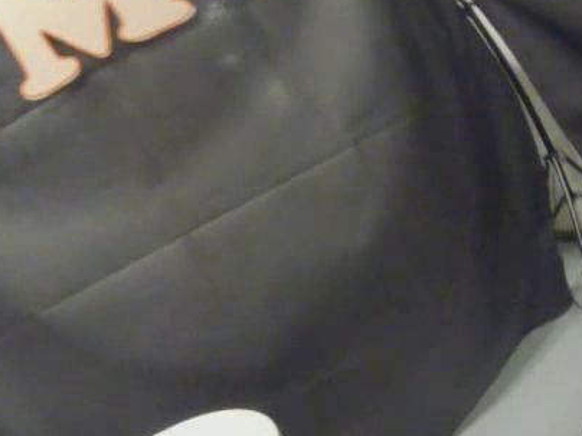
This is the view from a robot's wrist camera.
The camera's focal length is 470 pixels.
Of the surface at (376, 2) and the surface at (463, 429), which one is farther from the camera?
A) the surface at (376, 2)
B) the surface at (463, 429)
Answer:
B)
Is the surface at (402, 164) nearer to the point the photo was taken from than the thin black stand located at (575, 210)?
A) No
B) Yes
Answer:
B)
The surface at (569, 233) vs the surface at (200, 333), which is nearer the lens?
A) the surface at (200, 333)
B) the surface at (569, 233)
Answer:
A)
